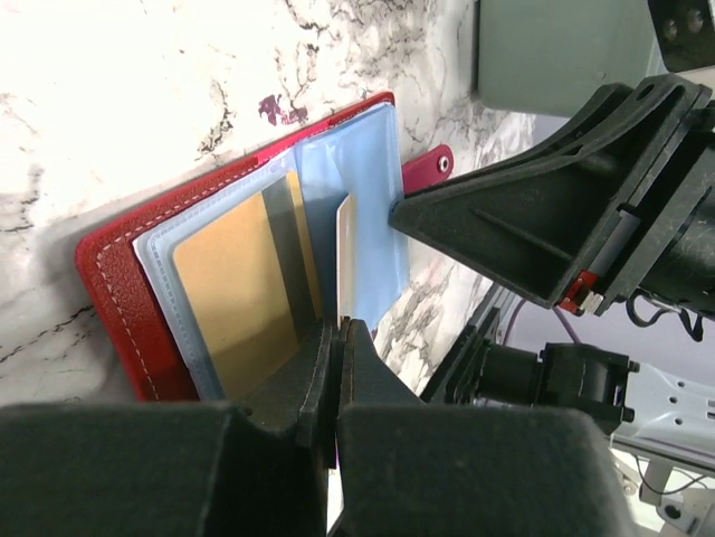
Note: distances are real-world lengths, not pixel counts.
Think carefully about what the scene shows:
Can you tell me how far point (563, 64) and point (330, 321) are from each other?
25.2 centimetres

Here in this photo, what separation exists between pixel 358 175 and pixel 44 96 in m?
0.111

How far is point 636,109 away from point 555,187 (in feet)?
0.130

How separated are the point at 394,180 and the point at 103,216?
133 mm

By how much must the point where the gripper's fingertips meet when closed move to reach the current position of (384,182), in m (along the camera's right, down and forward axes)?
(0.017, -0.059, 0.046)

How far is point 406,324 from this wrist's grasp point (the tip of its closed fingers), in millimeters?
139

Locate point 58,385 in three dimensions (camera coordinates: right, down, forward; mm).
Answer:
(-64, 24, 92)

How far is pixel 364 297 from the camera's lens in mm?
194

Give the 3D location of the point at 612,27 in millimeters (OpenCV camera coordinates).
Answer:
(149, -146, 257)

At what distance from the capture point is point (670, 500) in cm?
80.5

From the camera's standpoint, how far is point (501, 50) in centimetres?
30.1

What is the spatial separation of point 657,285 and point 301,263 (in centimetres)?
16.4

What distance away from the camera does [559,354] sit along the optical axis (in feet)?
1.443

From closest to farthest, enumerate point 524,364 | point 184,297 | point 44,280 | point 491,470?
point 491,470 → point 44,280 → point 184,297 → point 524,364

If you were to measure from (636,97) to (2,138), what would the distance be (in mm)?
203

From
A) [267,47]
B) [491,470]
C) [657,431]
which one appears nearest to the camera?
[491,470]

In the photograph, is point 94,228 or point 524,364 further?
point 524,364

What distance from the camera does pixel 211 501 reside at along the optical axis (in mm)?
35

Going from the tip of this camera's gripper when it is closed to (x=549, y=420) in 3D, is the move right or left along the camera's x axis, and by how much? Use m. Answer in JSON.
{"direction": "right", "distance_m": 0.021}

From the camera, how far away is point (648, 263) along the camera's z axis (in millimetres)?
176

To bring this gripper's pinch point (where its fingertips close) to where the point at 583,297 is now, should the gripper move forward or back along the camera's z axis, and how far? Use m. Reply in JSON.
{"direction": "forward", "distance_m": 0.037}

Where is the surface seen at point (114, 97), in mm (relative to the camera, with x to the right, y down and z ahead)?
(-53, -37, 92)

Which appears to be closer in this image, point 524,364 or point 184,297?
point 184,297

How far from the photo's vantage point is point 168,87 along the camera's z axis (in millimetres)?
103

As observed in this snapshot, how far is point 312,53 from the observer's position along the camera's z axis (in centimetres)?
15.0

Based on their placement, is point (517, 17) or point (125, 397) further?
point (517, 17)

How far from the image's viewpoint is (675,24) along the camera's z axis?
0.651 feet
